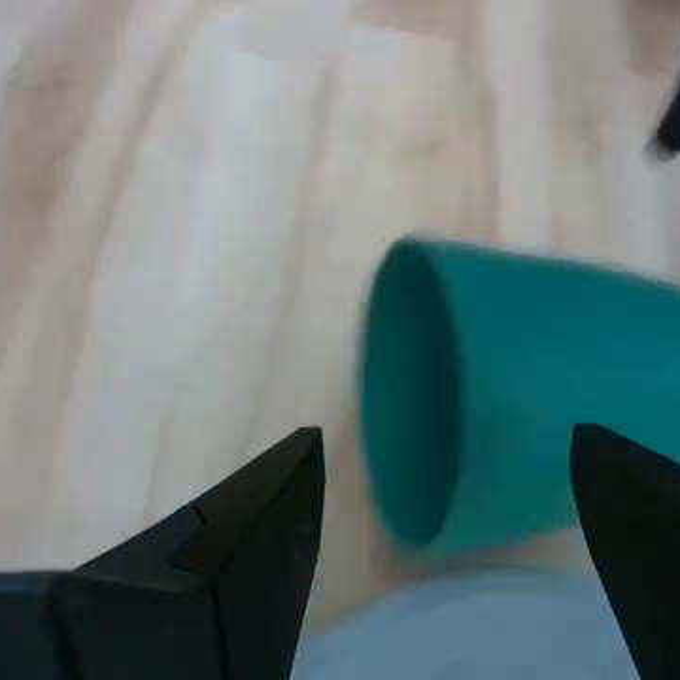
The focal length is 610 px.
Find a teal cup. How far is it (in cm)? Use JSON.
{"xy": [526, 346], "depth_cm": 13.0}
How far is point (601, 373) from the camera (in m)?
0.134
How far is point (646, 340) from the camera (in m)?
0.141
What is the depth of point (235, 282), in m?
0.201
